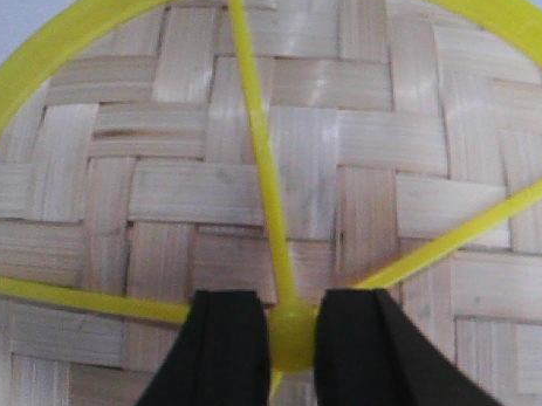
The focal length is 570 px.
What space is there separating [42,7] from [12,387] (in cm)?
34.8

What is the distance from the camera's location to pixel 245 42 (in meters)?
0.154

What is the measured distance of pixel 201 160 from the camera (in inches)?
5.71

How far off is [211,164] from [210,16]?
44mm

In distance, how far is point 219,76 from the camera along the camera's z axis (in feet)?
0.497

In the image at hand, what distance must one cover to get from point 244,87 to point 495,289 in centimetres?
8.1

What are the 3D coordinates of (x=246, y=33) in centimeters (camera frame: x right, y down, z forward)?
(-0.7, -4.6, 15.5)

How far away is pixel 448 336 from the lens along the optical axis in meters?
0.137

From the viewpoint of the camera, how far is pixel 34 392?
14.1 centimetres

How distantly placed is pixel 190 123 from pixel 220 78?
15mm

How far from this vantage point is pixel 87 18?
0.159 metres

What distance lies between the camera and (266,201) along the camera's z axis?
14.2 centimetres

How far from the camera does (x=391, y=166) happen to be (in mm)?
145

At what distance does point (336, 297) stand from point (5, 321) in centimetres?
8.5

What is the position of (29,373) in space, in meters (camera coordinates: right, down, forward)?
(-0.057, 0.041, 0.142)

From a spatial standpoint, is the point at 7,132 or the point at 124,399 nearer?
the point at 124,399

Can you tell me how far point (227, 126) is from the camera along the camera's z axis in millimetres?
147

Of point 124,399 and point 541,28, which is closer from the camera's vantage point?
point 124,399

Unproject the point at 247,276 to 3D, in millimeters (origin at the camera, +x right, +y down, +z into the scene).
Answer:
(-6, 17, 138)
